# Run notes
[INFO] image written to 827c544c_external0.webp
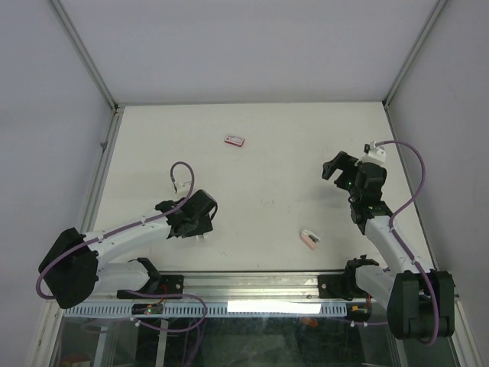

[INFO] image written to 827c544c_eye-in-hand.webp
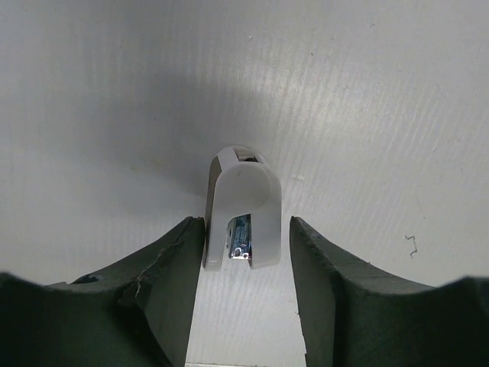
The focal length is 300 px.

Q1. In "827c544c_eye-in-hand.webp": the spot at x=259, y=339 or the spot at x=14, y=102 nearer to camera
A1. The spot at x=14, y=102

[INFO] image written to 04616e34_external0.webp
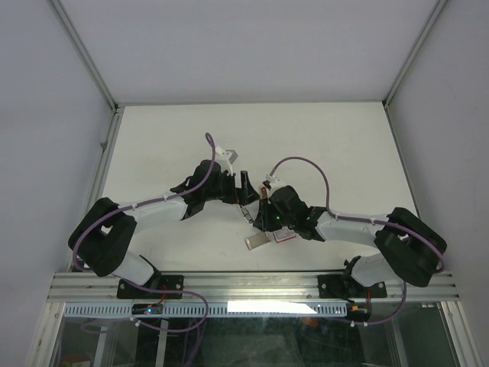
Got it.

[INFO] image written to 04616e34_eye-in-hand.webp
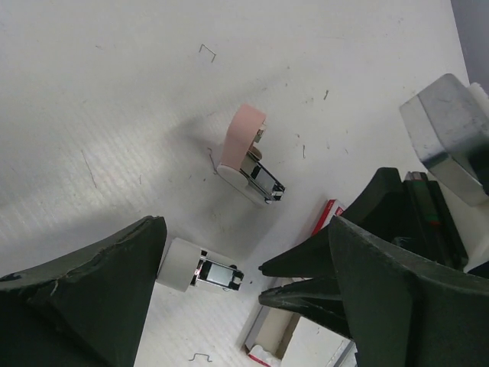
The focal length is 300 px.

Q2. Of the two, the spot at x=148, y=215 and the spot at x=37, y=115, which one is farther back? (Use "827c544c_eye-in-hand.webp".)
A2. The spot at x=148, y=215

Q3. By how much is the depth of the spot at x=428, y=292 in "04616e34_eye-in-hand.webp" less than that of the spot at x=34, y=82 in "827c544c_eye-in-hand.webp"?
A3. 6.7 centimetres

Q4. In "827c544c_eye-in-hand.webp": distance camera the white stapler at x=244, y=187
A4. ~12.6 centimetres

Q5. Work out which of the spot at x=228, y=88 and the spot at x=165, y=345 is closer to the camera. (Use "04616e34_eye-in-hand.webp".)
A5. The spot at x=165, y=345

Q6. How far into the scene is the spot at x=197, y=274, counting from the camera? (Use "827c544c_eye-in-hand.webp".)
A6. ~13.6 centimetres

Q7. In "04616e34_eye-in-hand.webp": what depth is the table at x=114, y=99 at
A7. ~18.9 centimetres

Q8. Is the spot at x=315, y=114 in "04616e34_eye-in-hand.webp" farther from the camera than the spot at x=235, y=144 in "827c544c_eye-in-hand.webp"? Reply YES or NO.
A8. YES

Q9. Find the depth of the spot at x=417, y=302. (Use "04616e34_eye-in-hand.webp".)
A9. ~7.1 centimetres

